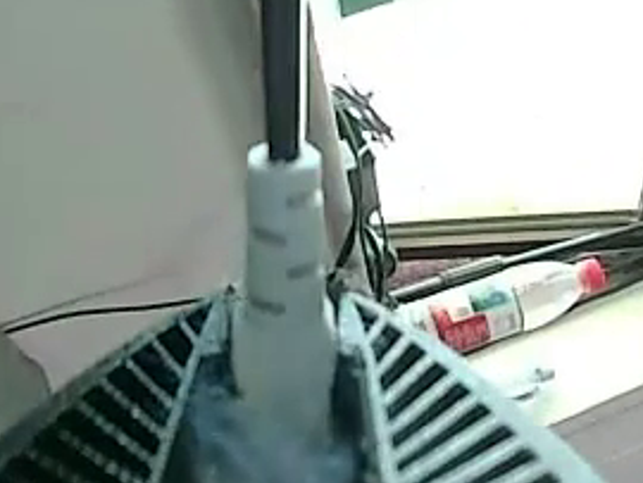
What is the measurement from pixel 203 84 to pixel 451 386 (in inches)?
19.46

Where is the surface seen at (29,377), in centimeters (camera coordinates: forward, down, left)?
(79.6, 10.0, 21.5)

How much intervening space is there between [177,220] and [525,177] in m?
0.70

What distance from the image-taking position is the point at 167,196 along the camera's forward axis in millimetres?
664

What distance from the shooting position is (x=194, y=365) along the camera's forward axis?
0.393ft

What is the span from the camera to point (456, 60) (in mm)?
1075

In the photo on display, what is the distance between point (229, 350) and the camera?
0.12 meters

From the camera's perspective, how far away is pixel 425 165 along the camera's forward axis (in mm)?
1213

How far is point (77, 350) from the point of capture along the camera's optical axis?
2.561ft

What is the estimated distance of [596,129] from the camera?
49.47 inches

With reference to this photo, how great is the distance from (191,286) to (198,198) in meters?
0.10

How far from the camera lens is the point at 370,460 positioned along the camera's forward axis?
104mm

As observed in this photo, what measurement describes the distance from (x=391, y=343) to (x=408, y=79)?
97.1 cm

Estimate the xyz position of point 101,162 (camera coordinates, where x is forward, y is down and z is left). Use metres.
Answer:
(0.621, -0.046, 0.128)

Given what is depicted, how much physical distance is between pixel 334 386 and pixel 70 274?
609 mm

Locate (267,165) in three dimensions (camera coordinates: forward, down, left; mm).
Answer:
(112, -8, 6)

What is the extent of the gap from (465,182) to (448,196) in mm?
27

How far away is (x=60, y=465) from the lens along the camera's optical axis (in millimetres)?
100
